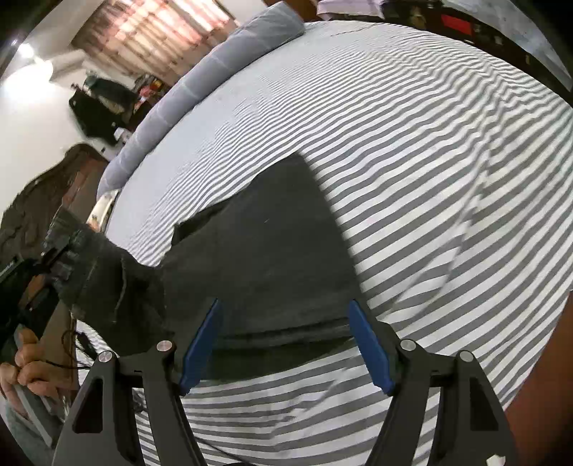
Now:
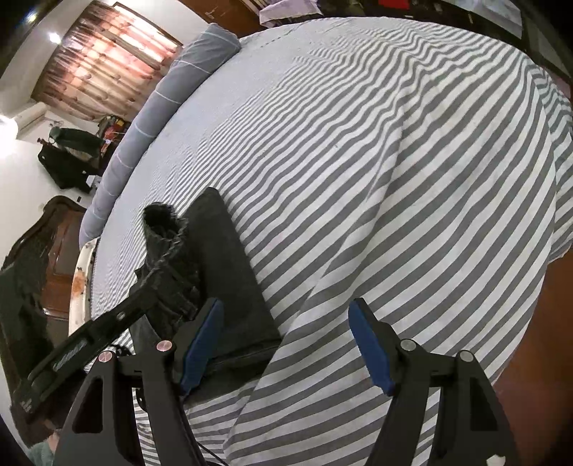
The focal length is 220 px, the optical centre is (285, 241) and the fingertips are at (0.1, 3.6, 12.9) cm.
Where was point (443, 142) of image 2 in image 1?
[515, 171]
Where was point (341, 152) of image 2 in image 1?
[437, 154]
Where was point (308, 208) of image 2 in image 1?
[409, 194]
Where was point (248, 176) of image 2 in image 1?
[339, 152]
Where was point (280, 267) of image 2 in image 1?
[378, 244]
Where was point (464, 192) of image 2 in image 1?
[525, 215]
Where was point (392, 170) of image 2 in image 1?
[484, 183]
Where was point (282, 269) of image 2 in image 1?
[379, 245]
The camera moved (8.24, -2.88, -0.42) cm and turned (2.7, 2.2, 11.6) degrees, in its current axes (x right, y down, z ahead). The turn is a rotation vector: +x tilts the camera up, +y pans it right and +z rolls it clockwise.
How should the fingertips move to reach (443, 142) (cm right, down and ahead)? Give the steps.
In image 1: (515, 171)
Lens distortion: too large to triangulate
Depth ≈ 14.4 cm
Right of the camera ≈ 14.0 cm
Down from the camera ≈ -8.7 cm
Offset = (right, down, depth) - fingertips = (14.0, -8.7, 14.4) - (0.1, 3.6, 12.9) = (13.9, -12.3, 1.5) cm
Between the fingers? no
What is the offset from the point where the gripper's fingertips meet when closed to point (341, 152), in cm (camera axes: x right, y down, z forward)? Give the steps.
In image 1: (437, 154)
Lens distortion: too large to triangulate
Depth ≈ 20.0 cm
Right of the camera ≈ 5.4 cm
Down from the camera ≈ -8.8 cm
Offset = (right, down, depth) - fingertips = (5.4, -8.8, 20.0) - (0.1, 3.6, 12.9) = (5.3, -12.4, 7.1) cm
Between the fingers? no
